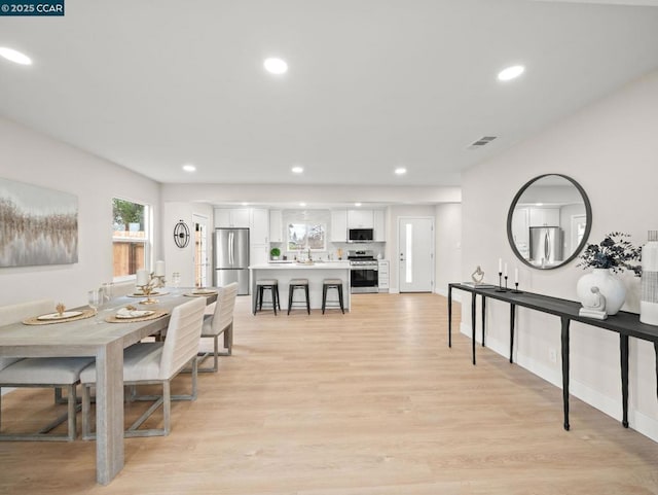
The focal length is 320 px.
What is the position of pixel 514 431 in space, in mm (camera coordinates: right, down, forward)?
(1261, 1251, 2207)

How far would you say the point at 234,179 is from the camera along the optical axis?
17.9ft

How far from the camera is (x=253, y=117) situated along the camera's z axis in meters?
2.85

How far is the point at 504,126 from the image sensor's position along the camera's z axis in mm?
3031

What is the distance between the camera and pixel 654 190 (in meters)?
2.13

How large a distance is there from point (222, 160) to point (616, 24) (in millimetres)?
3853

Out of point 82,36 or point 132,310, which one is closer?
point 82,36

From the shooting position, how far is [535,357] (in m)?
3.20

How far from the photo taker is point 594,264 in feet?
7.32

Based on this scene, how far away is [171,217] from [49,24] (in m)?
4.76

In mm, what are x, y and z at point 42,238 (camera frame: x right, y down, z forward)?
(-2809, -91, 3186)

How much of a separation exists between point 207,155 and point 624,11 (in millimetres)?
3857

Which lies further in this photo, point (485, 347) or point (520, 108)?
point (485, 347)

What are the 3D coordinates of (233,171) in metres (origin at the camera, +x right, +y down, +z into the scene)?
(-1.43, -1.14, 4.87)

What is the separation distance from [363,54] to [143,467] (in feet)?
8.90

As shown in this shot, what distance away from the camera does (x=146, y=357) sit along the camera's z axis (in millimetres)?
2301

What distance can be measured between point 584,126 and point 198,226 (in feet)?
23.2

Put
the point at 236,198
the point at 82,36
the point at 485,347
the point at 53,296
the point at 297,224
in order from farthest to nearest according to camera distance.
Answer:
the point at 297,224
the point at 236,198
the point at 485,347
the point at 53,296
the point at 82,36

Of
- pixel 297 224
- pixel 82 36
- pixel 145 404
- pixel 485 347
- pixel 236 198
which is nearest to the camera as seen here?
pixel 82 36

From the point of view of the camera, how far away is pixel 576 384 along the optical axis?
270 cm

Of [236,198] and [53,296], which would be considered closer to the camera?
[53,296]

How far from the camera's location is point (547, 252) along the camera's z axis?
3.05 m

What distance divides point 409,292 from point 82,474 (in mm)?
7402
